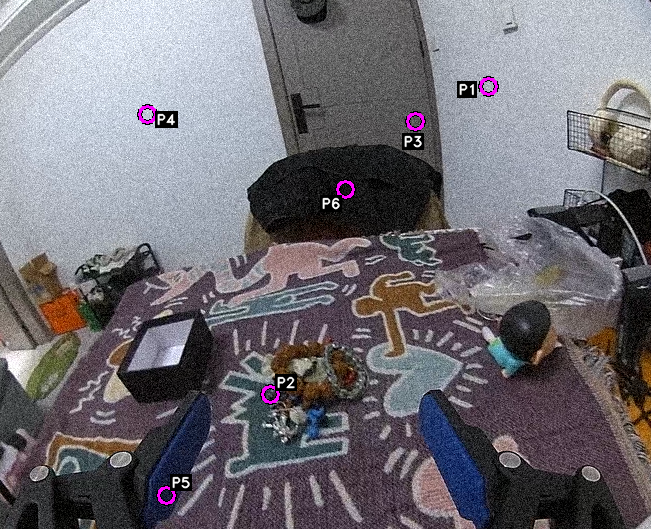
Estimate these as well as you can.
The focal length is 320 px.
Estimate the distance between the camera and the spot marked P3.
65.8 inches

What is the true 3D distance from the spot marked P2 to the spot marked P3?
69.6 inches

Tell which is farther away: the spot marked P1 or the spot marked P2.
the spot marked P1

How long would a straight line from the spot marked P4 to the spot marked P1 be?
70.4 inches

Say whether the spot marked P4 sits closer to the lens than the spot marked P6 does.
no

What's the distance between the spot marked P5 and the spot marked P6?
30.8 inches

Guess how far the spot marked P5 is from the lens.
2.4 inches

